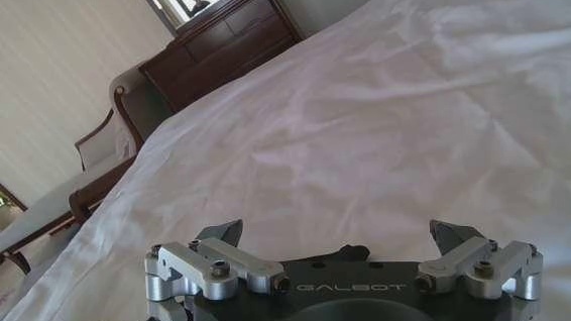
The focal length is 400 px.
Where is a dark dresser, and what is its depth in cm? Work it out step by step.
Location: (249, 30)
Edges: (154, 84), (283, 9)
Apparent span = √((283 − 154)² + (84 − 9)²) = 149 px
Physical span ≈ 114.6 cm
Depth = focal length × physical span ÷ apparent span = 400 × 114.6 ÷ 149 = 307.7 cm
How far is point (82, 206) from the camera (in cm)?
168.5
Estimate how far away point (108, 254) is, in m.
0.683
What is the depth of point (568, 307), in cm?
21.2
